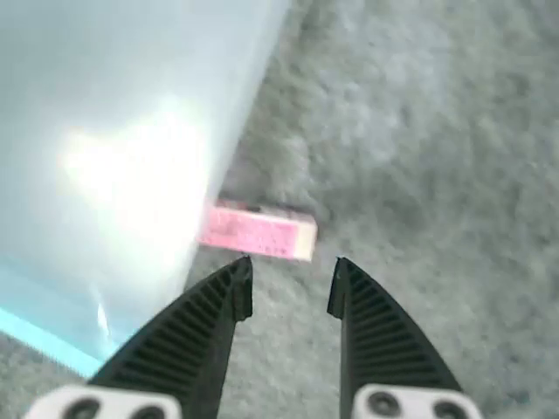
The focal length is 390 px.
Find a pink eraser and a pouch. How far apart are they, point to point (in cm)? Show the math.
Pink eraser: at (258, 232), depth ≈ 16.0 cm
Pouch: at (114, 131), depth ≈ 15.9 cm
Gap in the image plane ≈ 7.0 cm
Depth gap = 16.0 − 15.9 = 0.1 cm
Distance = √(gap in the image plane² + depth gap²) = √(7.0² + 0.1²) = 7.0 cm
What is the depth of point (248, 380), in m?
0.197
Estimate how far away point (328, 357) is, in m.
0.194
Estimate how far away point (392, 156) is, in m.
0.164
